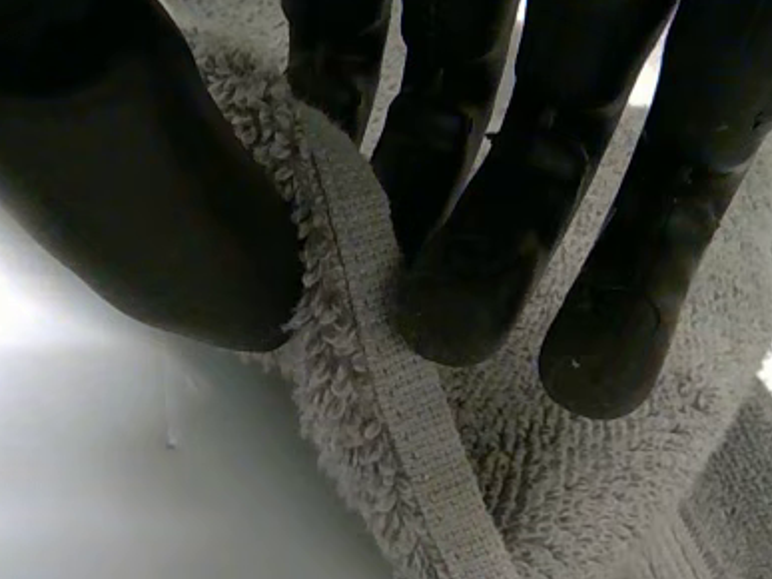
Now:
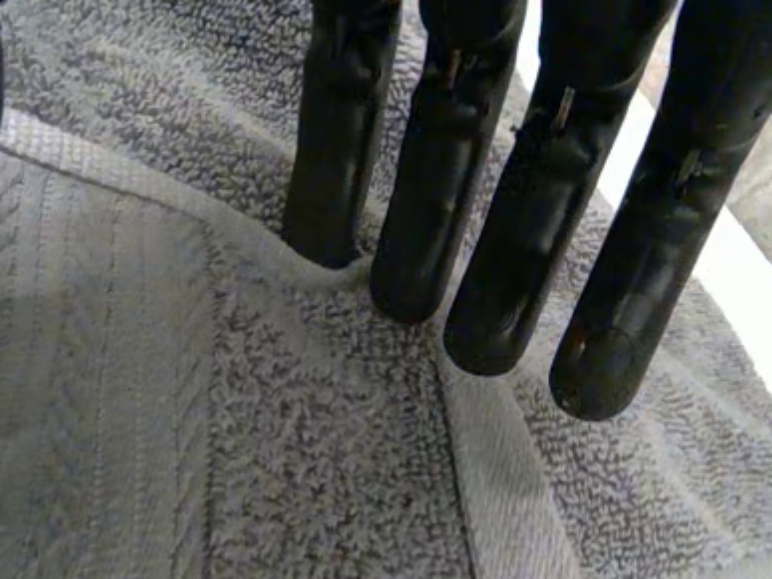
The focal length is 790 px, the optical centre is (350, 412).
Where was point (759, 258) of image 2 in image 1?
out of view
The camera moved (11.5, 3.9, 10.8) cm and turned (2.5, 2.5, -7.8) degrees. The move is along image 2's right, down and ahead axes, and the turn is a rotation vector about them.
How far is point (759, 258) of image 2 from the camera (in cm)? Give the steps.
Same point in image 1: out of view, so can't triangulate
Depth by eye ≈ 49.4 cm
